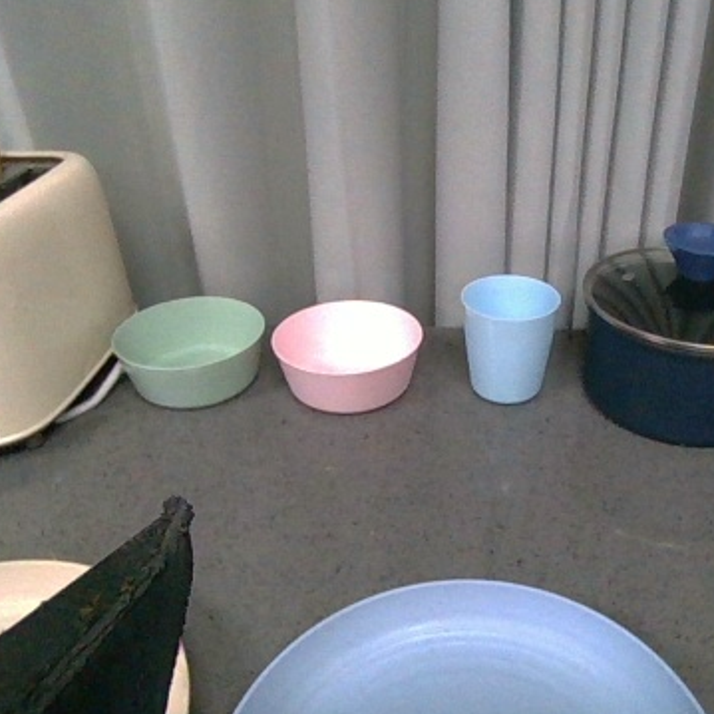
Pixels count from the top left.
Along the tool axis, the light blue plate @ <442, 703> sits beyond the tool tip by 17.5 cm.
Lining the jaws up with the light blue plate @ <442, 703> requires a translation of 1.2 cm left and 27.1 cm down.
